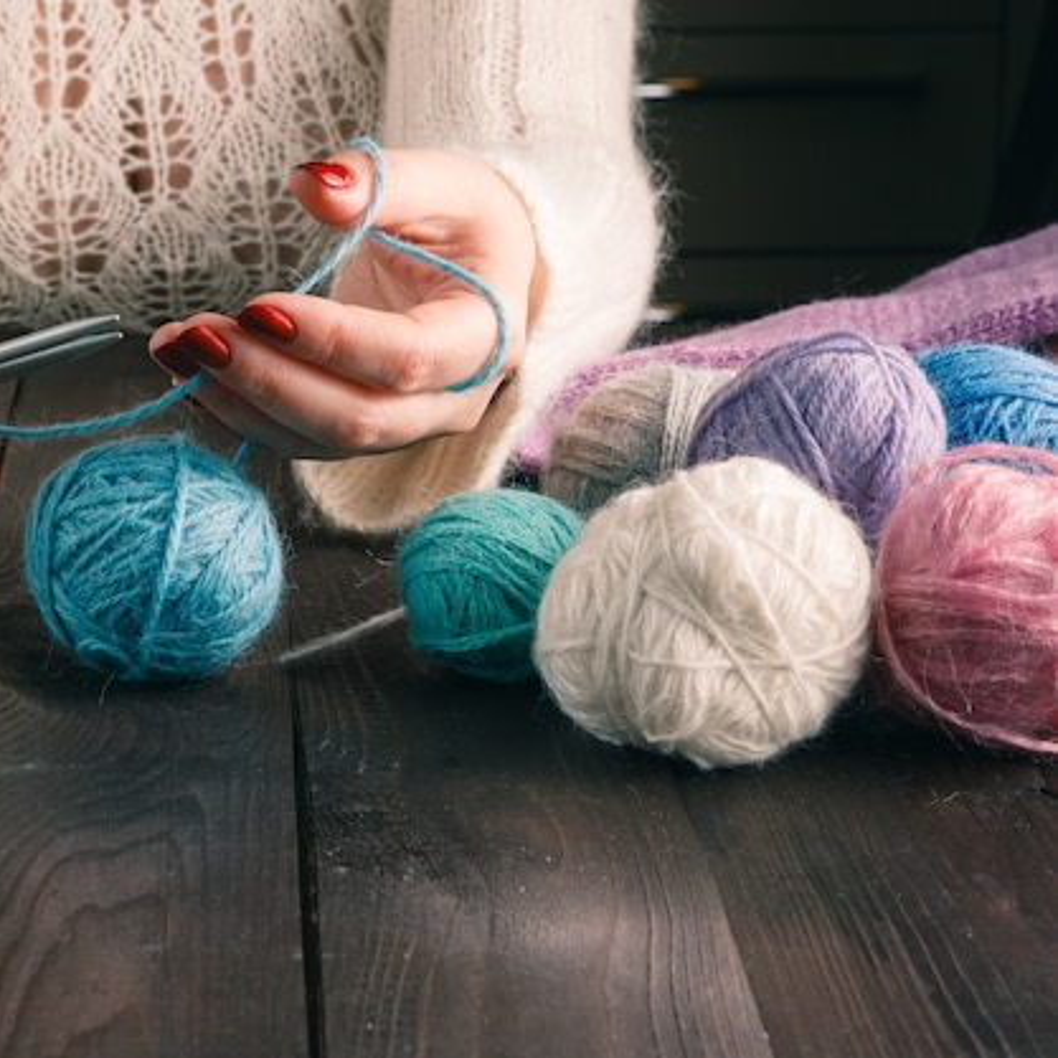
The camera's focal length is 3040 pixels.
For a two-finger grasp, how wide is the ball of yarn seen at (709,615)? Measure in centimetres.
~8.3cm
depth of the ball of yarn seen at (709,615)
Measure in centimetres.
~85.9cm
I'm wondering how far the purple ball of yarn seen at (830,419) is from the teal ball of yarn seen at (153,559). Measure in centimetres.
~21.2cm
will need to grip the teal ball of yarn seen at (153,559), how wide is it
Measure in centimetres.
~7.8cm
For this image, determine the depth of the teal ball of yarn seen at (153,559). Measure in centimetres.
~88.9cm
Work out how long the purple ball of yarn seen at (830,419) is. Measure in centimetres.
~7.3cm
